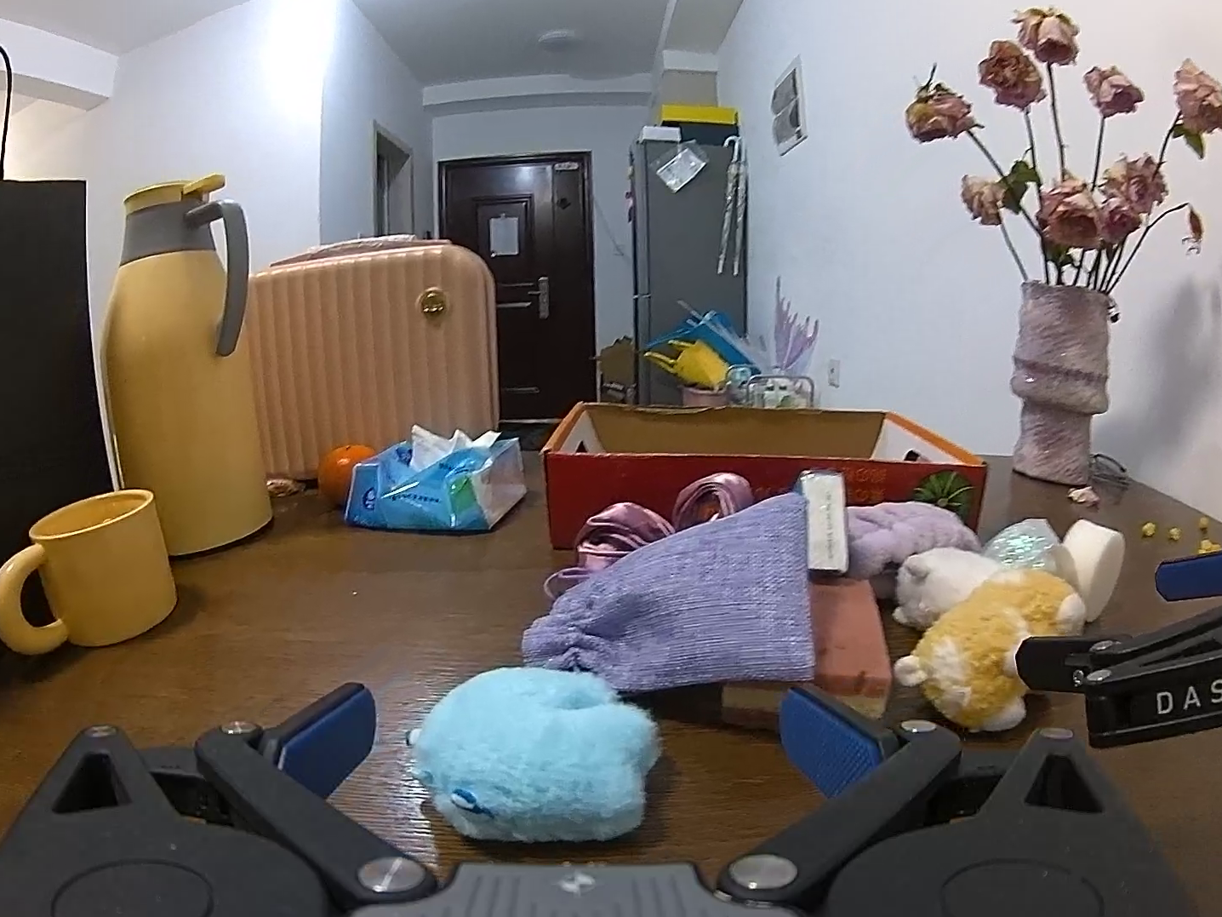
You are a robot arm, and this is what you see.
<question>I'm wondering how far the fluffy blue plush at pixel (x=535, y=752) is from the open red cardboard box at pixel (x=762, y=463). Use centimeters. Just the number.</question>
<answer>27.5</answer>
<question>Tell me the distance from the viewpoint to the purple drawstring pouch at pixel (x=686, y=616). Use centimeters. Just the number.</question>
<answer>24.8</answer>
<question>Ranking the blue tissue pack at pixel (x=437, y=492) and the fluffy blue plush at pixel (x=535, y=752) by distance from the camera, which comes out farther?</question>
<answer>blue tissue pack</answer>
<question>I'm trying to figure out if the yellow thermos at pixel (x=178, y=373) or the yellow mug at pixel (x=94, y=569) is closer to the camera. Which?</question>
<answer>yellow mug</answer>
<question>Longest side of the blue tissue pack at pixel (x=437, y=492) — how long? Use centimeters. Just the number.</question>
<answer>14.6</answer>
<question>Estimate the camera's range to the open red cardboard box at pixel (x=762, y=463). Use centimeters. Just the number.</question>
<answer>40.3</answer>
